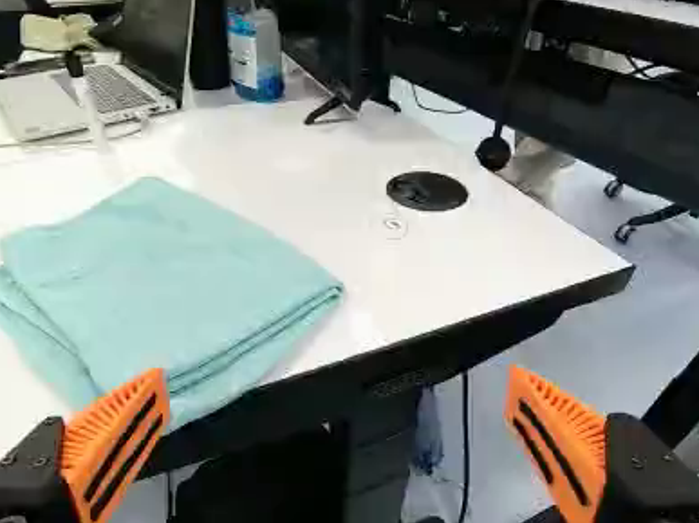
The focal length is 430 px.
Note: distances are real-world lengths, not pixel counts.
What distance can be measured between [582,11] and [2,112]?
0.802 metres

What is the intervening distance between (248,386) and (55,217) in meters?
0.309

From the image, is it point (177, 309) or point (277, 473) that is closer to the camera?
point (177, 309)

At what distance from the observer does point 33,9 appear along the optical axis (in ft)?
4.751

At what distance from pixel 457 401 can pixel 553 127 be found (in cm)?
78.1

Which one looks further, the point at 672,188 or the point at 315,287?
the point at 672,188

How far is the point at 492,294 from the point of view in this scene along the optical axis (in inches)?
14.08

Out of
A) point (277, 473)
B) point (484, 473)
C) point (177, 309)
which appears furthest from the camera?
point (484, 473)

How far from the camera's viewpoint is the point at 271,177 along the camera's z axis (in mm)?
507

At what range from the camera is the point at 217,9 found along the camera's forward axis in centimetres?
71.3

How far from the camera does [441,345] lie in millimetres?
337

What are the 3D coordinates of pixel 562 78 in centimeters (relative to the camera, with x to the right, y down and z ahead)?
(26.6, -22.8, 56.3)

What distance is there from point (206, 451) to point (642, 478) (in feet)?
0.858

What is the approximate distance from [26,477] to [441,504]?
1.008m

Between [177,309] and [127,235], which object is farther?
[127,235]

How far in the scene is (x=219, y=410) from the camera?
27.3cm

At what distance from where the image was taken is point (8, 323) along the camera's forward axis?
310 millimetres

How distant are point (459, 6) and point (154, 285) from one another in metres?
0.588

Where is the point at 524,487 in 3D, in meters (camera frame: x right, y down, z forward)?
(0.400, 0.520, 0.982)

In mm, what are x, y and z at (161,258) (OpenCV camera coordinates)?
(-161, -2, 365)

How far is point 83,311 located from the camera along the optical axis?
0.317 metres

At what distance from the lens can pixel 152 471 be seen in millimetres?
277

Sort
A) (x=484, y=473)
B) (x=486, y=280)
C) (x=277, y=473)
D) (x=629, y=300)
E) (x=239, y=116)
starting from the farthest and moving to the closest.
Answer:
(x=629, y=300)
(x=484, y=473)
(x=277, y=473)
(x=239, y=116)
(x=486, y=280)
